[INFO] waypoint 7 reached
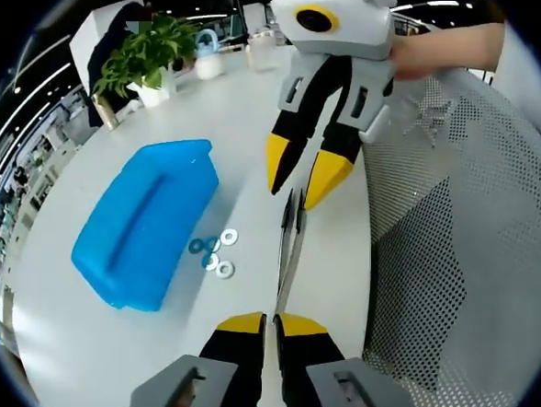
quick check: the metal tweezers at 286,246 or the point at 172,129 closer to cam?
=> metal tweezers at 286,246
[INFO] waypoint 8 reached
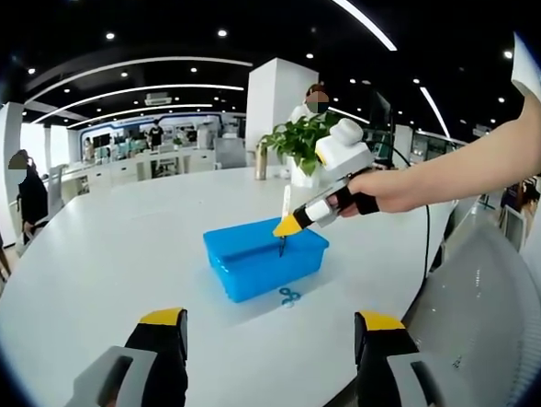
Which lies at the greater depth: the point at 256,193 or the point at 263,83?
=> point at 263,83
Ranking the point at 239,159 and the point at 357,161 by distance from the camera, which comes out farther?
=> point at 239,159
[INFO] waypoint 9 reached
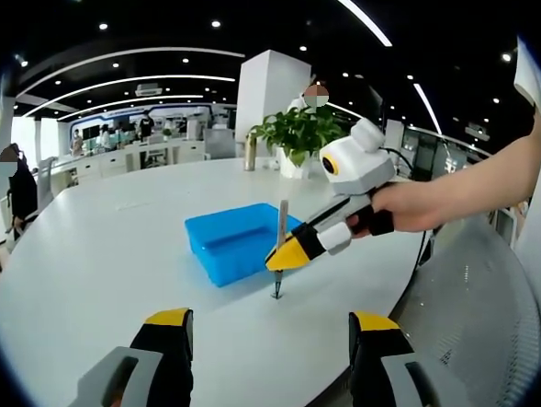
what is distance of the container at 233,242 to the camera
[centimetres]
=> 34.1
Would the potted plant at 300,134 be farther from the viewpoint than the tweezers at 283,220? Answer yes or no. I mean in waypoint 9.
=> yes
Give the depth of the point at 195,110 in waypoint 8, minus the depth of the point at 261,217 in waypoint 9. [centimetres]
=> 411.0
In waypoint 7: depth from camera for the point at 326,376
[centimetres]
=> 4.2
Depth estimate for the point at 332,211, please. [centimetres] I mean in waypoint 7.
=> 17.7
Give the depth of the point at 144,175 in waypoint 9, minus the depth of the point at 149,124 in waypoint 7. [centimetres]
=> 37.9
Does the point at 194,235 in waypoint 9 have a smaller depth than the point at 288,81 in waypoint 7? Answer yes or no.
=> no
